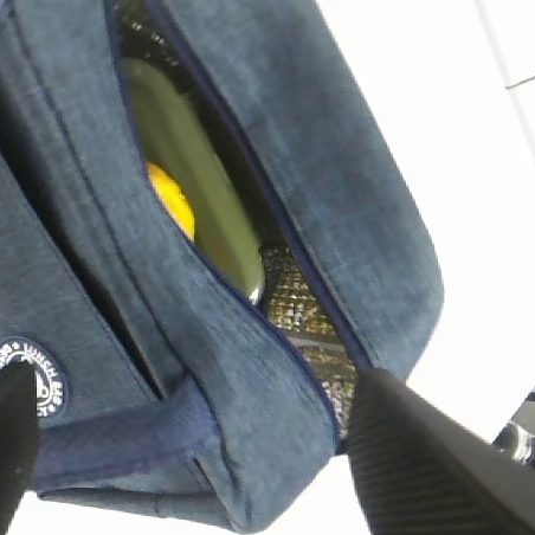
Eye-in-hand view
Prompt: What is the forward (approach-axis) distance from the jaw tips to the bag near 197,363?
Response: Around 45 millimetres forward.

